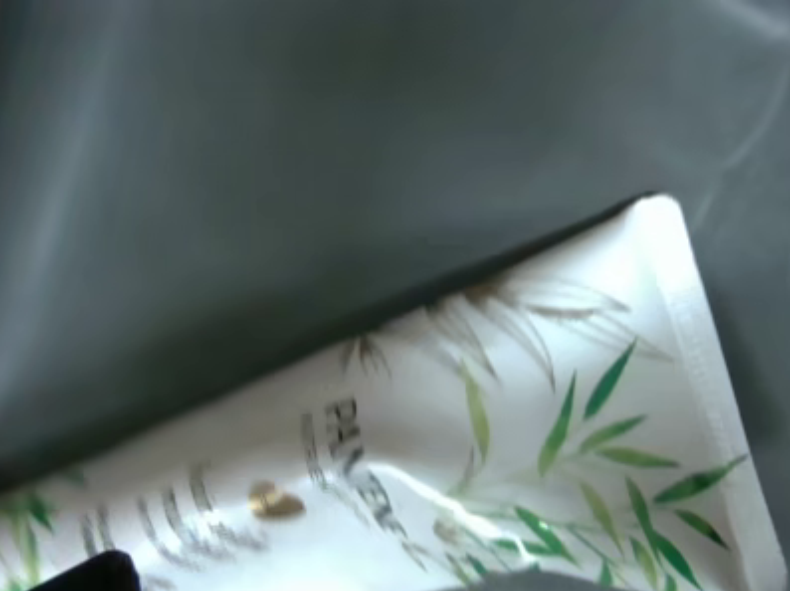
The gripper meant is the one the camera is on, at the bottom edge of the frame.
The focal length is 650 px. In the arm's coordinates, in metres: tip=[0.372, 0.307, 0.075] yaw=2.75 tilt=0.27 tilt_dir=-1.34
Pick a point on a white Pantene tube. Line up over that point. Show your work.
White Pantene tube: pixel (502, 438)
Where the gripper would land: (480, 524)
Gap right in the image ≈ 0.003 m
Gap up in the image ≈ 0.014 m
Image right, in the arm's axes = (cos(yaw), sin(yaw)) = (cos(2.75), sin(2.75)) = (-0.924, 0.382)
Image up, in the arm's axes = (-sin(yaw), cos(yaw)) = (-0.382, -0.924)
Move = gap right × image right + gap up × image up = 0.003 × (-0.924, 0.382) + 0.014 × (-0.382, -0.924) = (-0.008, -0.012) m
New position = tip + move = (0.372, 0.307) + (-0.008, -0.012) = (0.364, 0.295) m
Distance to move = √((-0.008)² + (-0.012)²) = 0.014 m
Already lined up (within 0.02 m)? 0.014 < 0.02, so yes
